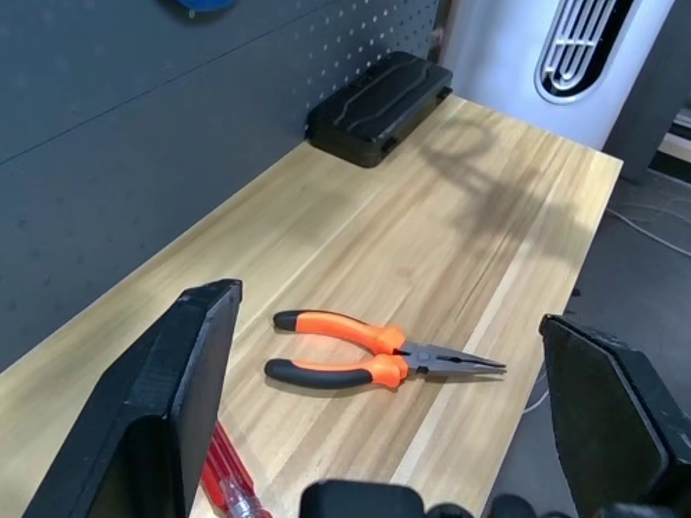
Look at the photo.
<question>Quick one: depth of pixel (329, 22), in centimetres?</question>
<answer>Around 52.6 cm.</answer>
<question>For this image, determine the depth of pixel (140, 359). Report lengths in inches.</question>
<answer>Around 3.5 in.</answer>
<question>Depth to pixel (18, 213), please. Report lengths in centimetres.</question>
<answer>Around 30.3 cm.</answer>
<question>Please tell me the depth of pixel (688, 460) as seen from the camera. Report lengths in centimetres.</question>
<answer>Around 7.7 cm.</answer>
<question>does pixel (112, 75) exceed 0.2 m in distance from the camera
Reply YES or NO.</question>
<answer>YES.</answer>
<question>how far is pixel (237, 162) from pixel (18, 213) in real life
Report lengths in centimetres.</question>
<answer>Around 19.5 cm.</answer>
